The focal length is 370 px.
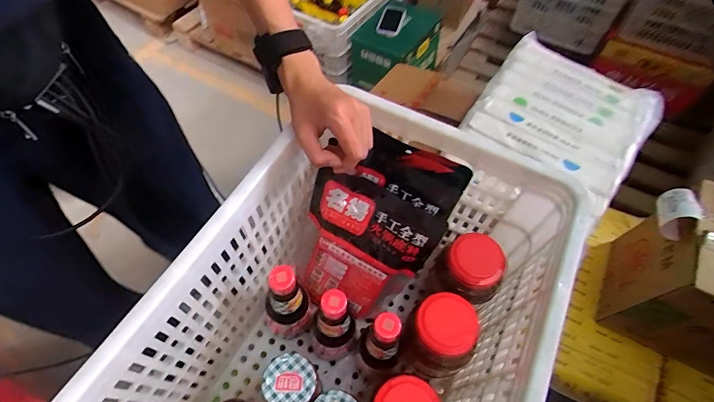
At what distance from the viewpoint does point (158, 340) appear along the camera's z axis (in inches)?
14.65

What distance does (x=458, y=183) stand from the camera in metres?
0.502

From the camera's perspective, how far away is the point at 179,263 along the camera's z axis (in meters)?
0.358

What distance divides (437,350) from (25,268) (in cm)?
56.4

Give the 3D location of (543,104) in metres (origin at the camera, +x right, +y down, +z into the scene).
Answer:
(0.332, -0.171, 0.665)

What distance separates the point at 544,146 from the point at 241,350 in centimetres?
59.4

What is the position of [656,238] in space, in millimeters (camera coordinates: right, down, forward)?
(598, 75, 748)

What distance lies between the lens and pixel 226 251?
16.41 inches

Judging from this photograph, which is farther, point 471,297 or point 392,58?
point 392,58

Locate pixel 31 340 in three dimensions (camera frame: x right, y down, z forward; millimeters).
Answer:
(-969, 414, 1116)

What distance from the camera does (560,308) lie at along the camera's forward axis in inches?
13.95

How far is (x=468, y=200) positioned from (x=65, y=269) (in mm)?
619

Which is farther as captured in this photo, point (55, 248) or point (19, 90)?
point (55, 248)

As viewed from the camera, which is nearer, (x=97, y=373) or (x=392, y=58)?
(x=97, y=373)

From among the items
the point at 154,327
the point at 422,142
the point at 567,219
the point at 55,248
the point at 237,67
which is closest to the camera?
the point at 154,327

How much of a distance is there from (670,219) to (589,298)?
10.06 inches

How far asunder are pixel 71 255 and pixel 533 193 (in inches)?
27.46

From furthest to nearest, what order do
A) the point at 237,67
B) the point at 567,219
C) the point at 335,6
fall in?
the point at 237,67, the point at 335,6, the point at 567,219

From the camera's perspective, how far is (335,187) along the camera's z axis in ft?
1.701

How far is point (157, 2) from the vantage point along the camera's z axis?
67.91 inches

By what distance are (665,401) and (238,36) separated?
1.756 meters

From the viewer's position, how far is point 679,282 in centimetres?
63.3

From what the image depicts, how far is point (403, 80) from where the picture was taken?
3.141 feet
